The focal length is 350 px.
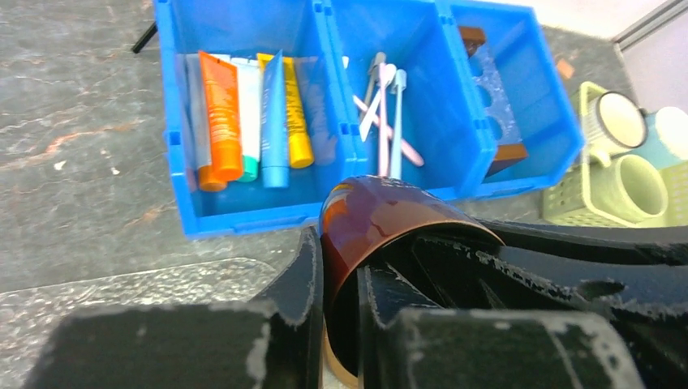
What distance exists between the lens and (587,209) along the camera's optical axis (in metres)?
0.443

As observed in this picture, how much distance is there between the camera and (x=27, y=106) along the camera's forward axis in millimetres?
344

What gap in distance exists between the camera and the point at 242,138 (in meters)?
0.370

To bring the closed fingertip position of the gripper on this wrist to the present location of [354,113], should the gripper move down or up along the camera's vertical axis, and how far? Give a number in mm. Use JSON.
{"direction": "up", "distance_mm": 95}

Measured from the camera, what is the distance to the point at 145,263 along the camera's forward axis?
337mm

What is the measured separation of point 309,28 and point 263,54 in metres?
0.084

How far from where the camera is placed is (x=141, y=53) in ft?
1.300

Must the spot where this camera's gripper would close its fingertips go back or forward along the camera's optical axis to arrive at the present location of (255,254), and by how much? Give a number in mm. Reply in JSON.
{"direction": "forward", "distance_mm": 223}

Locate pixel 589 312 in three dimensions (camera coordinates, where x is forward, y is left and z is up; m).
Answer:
(0.072, -0.050, -0.024)

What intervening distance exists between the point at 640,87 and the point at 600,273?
875 mm

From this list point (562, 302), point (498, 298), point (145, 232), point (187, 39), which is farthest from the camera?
point (187, 39)

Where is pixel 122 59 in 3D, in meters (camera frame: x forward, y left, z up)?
(0.387, 0.254, 0.152)

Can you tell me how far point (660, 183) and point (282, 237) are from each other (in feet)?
1.712

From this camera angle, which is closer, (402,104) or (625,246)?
(625,246)

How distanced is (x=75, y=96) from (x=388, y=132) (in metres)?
0.347

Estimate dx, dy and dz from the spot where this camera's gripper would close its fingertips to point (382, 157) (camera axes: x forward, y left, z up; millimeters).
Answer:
(287, -43, 66)

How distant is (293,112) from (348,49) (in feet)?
0.421

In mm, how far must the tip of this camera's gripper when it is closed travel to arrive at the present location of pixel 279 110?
263

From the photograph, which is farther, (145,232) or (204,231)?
(145,232)

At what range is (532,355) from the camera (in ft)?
0.103

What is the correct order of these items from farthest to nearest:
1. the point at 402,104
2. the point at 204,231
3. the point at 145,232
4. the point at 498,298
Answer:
the point at 402,104 > the point at 145,232 > the point at 204,231 > the point at 498,298

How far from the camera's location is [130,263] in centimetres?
33.3

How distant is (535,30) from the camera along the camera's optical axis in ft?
1.511

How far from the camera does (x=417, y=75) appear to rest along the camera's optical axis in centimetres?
46.0

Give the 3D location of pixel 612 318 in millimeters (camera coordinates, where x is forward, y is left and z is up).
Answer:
(67, -51, -24)

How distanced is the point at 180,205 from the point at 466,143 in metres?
0.291

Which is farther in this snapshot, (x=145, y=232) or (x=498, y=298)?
(x=145, y=232)
